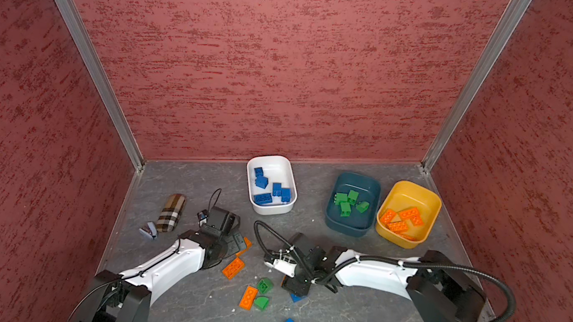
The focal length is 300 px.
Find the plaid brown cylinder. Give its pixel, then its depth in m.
(177, 202), 1.068 m
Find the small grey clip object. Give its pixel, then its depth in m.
(149, 231), 1.009 m
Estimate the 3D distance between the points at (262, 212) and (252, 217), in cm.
4.8
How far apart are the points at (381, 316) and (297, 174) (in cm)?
58.3
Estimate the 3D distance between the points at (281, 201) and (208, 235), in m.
0.438
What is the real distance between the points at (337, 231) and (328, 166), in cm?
31.0
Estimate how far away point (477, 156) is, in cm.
98.4
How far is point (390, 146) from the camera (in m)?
1.208
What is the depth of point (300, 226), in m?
1.046
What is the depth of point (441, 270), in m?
0.523
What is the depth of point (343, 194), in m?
1.105
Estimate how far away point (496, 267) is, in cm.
90.3
